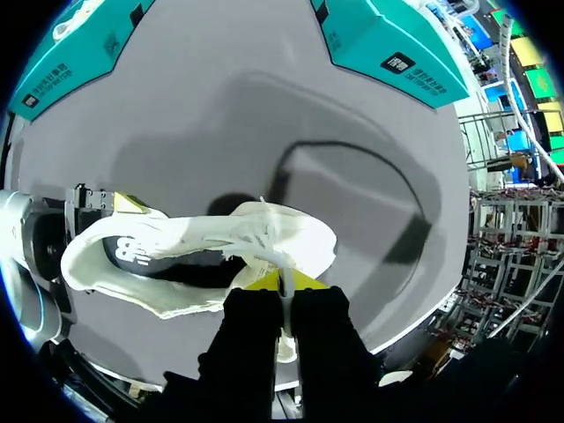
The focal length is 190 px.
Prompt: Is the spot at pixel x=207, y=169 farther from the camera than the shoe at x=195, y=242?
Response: yes

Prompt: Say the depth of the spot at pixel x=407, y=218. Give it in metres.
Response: about 0.311m

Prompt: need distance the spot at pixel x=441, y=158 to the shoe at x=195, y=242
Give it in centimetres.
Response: about 56.4cm

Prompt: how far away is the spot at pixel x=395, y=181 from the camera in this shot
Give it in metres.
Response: about 0.297m

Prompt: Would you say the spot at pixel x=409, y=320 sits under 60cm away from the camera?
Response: yes

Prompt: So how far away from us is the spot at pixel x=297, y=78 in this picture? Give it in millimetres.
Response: about 242mm

